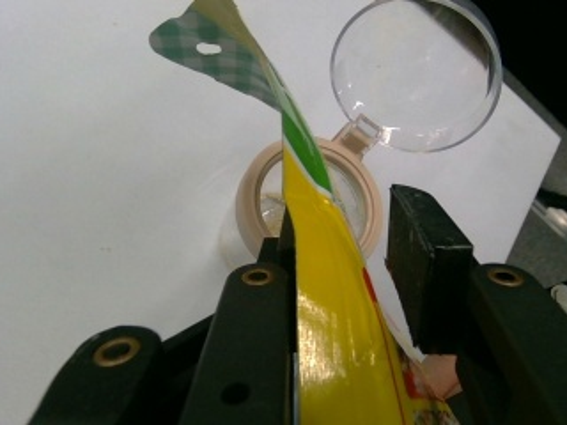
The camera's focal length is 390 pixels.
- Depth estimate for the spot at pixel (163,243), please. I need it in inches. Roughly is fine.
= 11
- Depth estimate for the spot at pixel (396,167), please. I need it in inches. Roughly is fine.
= 13
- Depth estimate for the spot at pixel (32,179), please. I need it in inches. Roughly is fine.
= 10
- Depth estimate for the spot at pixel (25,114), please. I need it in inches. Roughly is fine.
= 11
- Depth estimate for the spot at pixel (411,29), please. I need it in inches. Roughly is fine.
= 7
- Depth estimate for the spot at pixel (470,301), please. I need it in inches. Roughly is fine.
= 3
